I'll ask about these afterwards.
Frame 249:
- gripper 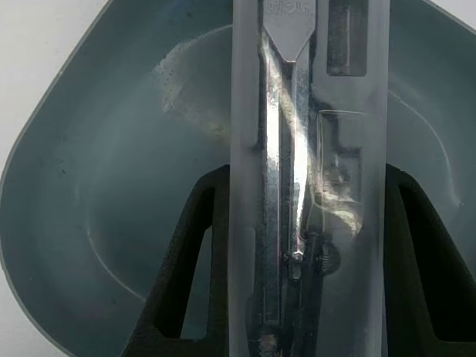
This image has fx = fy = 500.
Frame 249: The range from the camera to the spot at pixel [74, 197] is 15.2 cm.
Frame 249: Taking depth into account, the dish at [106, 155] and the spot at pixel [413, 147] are 9.4 cm apart.
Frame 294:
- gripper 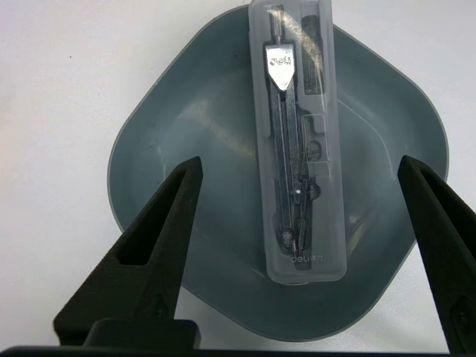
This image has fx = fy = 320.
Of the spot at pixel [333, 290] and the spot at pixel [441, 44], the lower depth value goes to the spot at pixel [333, 290].
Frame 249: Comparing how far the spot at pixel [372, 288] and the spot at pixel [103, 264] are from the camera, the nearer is the spot at pixel [372, 288].
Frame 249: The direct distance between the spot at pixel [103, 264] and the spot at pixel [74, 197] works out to 2.2 cm.
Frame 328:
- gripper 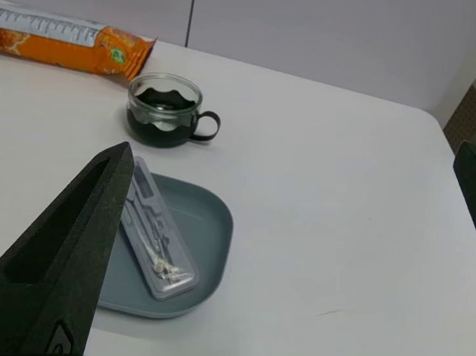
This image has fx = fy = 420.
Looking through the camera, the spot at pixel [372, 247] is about 39.7 cm away.
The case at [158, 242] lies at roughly 32.4 cm from the camera.
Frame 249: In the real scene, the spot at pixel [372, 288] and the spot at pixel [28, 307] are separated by 8.9 cm, point to point.
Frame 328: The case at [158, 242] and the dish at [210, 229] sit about 5.4 cm from each other.
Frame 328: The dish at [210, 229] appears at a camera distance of 36.3 cm.
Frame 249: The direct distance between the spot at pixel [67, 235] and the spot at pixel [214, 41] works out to 7.4 cm.
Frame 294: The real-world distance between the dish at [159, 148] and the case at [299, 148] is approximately 6.7 cm.
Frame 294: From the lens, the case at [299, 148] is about 13.9 cm away.
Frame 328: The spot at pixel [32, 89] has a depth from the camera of 47.4 cm.
